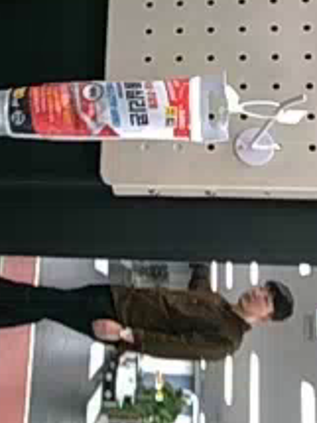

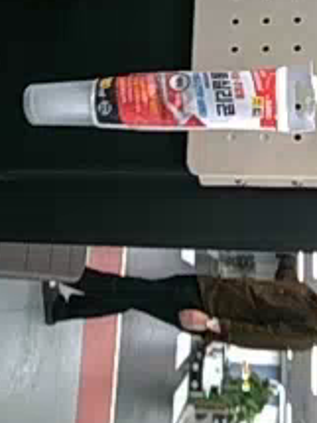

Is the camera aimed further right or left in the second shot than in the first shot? left
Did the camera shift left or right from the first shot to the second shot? left
